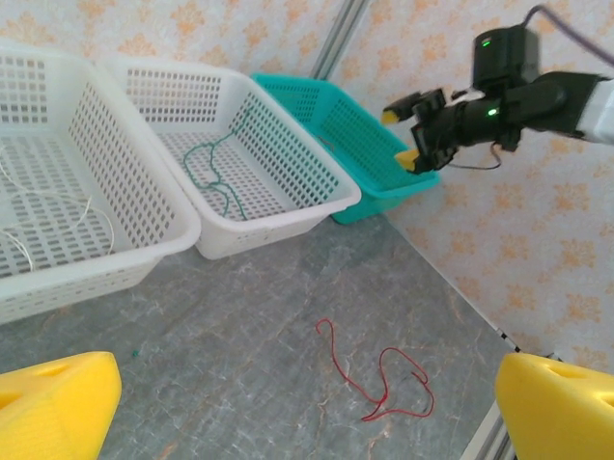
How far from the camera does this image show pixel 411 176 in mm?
775

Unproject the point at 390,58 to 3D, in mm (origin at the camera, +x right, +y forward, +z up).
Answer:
(171, 774, 351)

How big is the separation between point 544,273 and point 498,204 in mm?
142

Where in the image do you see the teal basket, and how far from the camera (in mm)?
[331,118], 874 mm

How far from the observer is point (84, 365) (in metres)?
0.081

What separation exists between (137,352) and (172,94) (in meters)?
0.420

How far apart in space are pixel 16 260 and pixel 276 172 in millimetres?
384

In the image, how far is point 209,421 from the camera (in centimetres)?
34.5

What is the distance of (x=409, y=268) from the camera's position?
0.669 m

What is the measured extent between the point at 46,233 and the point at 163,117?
29.3 centimetres

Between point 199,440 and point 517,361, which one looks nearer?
point 517,361

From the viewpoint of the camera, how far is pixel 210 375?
37.6 centimetres

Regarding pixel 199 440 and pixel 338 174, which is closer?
pixel 199 440

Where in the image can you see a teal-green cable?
(215, 172)

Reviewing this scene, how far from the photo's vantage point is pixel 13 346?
0.318m

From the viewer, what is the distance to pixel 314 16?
0.759 meters

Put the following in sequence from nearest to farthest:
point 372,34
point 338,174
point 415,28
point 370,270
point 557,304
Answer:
1. point 338,174
2. point 370,270
3. point 557,304
4. point 415,28
5. point 372,34

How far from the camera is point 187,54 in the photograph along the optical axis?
64.2cm

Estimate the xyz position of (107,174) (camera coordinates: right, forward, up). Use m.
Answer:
(-0.237, 0.446, 0.067)
